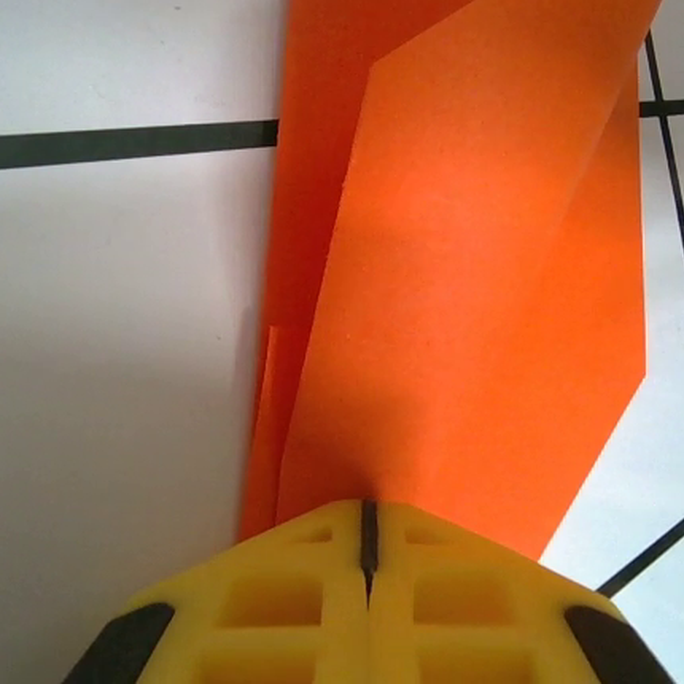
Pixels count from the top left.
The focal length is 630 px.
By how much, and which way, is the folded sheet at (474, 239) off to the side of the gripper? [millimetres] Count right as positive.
14
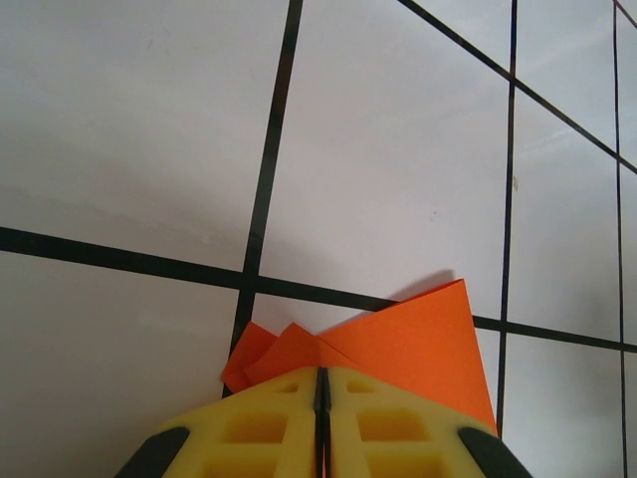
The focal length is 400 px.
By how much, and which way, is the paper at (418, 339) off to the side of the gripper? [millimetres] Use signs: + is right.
28
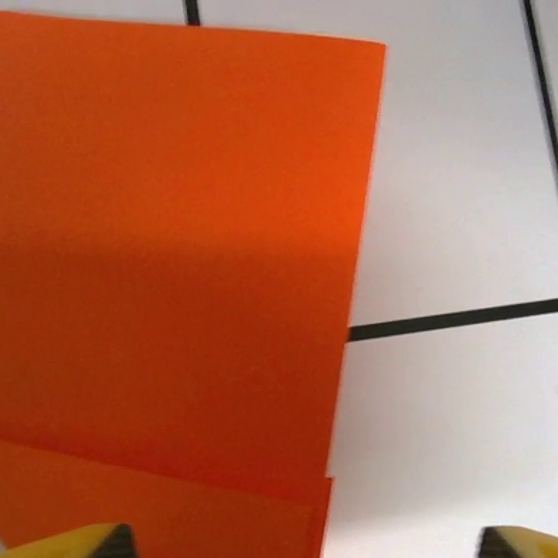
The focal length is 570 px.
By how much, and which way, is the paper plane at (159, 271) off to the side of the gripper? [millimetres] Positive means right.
-36
